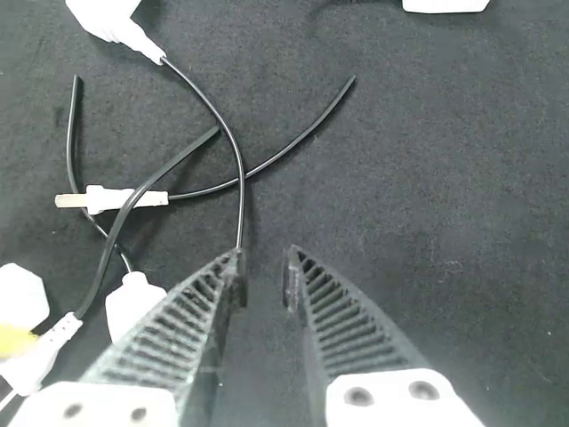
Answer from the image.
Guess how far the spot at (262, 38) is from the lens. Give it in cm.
~24.3 cm.
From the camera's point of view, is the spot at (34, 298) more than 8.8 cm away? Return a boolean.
True
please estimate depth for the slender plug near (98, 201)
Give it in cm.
~20.0 cm.
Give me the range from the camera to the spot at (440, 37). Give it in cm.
~23.8 cm.
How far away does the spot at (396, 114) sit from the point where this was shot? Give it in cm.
~22.6 cm.
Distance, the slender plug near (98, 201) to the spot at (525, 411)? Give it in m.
~0.224 m.
